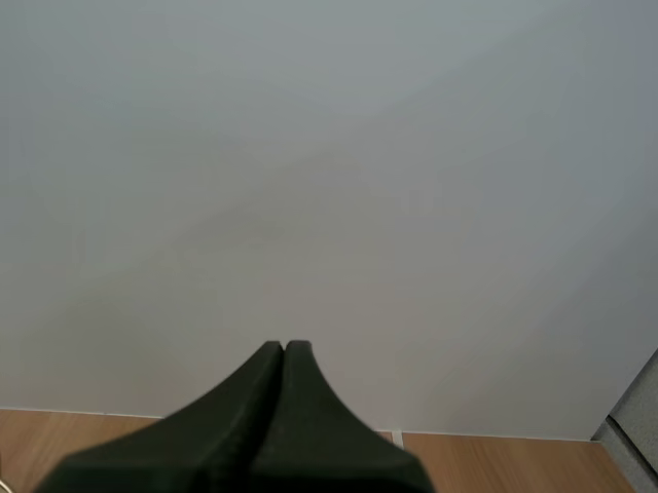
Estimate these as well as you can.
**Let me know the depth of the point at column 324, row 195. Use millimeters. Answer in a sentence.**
The camera is separated from the point at column 324, row 195 by 331 millimeters.

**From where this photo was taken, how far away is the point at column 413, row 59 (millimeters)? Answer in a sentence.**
From the lens, the point at column 413, row 59 is about 279 millimeters away.

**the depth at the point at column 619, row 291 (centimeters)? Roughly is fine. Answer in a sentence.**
The depth of the point at column 619, row 291 is 39 centimeters.

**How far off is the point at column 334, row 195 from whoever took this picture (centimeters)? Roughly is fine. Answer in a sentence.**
The range from the camera to the point at column 334, row 195 is 33 centimeters.

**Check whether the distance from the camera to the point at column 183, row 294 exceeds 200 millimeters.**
yep

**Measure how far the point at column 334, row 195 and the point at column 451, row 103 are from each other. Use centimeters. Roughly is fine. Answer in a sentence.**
Measured point to point, the point at column 334, row 195 and the point at column 451, row 103 are 11 centimeters apart.

